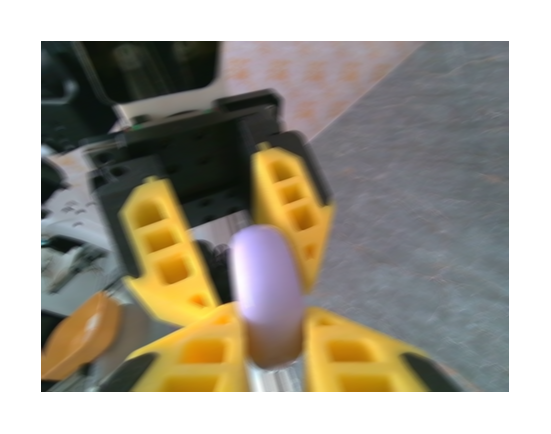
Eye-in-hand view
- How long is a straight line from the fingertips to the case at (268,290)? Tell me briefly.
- Measured from the fingertips, the case at (268,290) is 0.8 inches away.
